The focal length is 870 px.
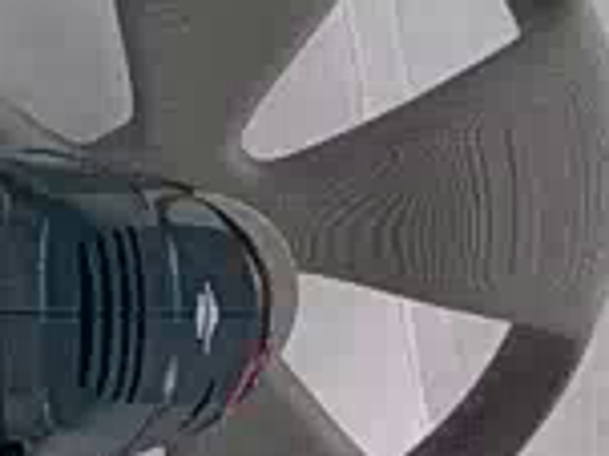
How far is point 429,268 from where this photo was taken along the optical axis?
28.6cm

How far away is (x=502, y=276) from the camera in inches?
11.31

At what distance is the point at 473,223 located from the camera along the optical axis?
28.0 cm

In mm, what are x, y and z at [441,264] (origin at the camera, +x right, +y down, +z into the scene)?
(40, 12, 285)

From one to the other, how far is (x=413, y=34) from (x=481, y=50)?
0.263 feet

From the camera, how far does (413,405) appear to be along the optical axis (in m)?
0.435

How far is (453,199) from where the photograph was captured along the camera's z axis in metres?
0.278

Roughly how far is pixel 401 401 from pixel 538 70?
20.5 cm

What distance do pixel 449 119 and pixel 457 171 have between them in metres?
0.016

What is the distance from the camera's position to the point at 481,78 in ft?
0.894

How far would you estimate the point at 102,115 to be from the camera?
1.192 ft

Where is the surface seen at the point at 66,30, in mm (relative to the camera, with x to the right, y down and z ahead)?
(-97, -81, 351)

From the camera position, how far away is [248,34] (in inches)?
10.28

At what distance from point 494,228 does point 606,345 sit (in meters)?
0.943

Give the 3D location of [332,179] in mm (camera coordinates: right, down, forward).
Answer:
(7, -15, 283)

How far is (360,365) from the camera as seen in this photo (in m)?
0.423
